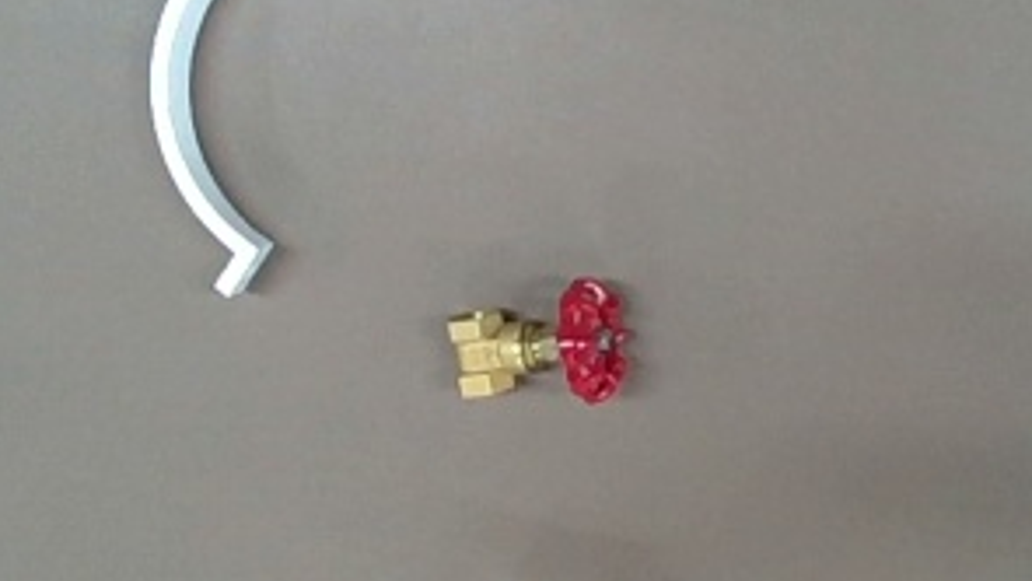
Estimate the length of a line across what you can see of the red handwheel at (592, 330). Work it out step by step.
Physical span ≈ 5.1 cm
Endpoints: (592, 281), (592, 404)
Span in pixels = 404 - 281 = 123 px
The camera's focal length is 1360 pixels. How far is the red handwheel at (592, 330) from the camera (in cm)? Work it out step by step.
Depth = focal length * physical span / span in pixels = 1360 * 5.1 / 123 = 56.4 cm
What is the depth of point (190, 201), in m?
0.564
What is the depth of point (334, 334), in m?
0.599
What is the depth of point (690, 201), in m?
0.580
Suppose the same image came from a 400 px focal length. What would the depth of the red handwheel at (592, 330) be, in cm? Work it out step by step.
Depth = focal length * physical span / span in pixels = 400 * 5.1 / 123 = 16.6 cm
